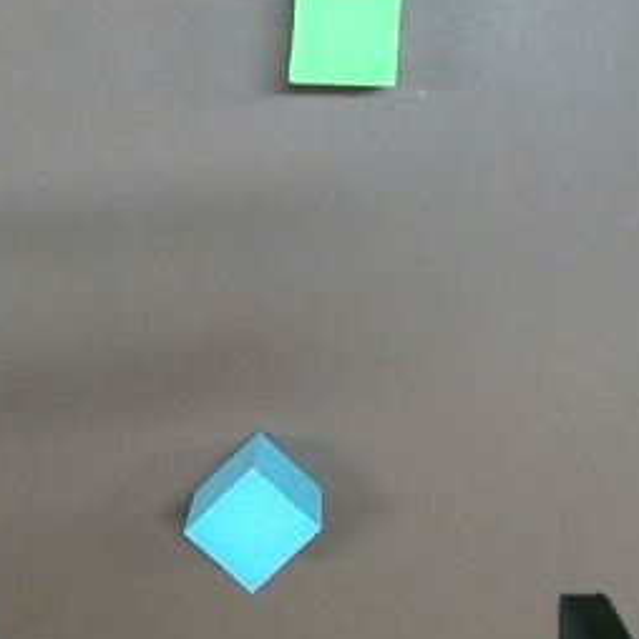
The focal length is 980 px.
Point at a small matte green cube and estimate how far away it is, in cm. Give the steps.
Location: (348, 18)
Endpoints: (291, 29), (399, 34)
Apparent size = √((399 - 291)² + (34 - 29)²) = 108 px
Physical size ≈ 6.0 cm
Distance = focal length × physical size / apparent size = 980 × 6.0 / 108 = 54.4 cm
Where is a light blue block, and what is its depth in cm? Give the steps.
Location: (260, 509)
Endpoints: (213, 556), (300, 469)
Apparent size = √((300 - 213)² + (556 - 469)²) = 123 px
Physical size ≈ 7.6 cm
Distance = focal length × physical size / apparent size = 980 × 7.6 / 123 = 60.6 cm
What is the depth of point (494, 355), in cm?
63.3
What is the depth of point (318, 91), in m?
0.600
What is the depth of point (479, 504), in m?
0.652
